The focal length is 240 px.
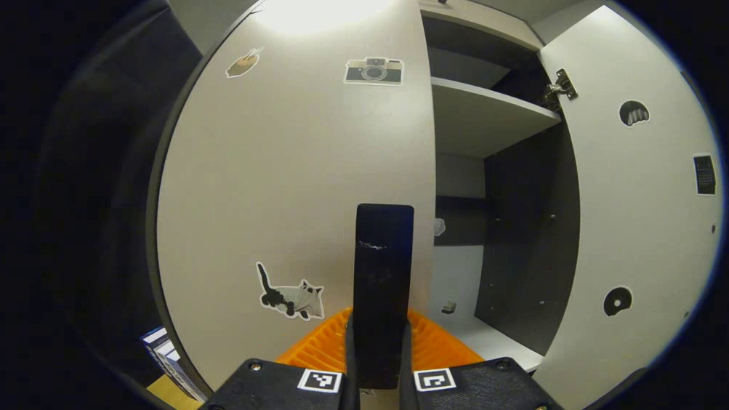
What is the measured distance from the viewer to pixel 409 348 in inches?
3.33

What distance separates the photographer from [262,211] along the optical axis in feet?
0.503

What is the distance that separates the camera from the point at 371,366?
10.8cm

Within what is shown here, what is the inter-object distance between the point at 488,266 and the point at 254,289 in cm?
49.1

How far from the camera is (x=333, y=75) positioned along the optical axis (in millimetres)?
170

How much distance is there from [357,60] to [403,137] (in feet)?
0.327

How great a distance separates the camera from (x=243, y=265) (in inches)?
5.82

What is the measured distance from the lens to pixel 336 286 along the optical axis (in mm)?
147

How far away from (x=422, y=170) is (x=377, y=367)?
0.152 m

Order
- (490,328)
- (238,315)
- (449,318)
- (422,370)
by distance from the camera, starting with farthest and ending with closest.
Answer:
(449,318) > (490,328) > (238,315) > (422,370)

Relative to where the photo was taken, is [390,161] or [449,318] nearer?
[390,161]

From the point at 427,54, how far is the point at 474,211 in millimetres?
417

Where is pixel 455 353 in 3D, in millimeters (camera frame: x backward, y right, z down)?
(-77, 39, 74)

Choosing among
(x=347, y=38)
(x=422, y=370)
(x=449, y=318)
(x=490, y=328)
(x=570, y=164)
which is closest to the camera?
(x=422, y=370)

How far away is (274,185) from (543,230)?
1.275 feet

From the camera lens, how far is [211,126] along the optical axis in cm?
16.1

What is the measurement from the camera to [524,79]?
0.305 metres

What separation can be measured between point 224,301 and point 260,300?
0.035 meters

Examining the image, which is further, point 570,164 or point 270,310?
point 570,164

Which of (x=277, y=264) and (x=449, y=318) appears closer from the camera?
(x=277, y=264)

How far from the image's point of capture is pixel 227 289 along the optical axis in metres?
0.145

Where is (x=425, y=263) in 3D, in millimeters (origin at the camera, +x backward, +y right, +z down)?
(-150, 41, 46)

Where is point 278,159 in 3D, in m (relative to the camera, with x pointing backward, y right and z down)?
(-0.159, -0.063, -0.037)
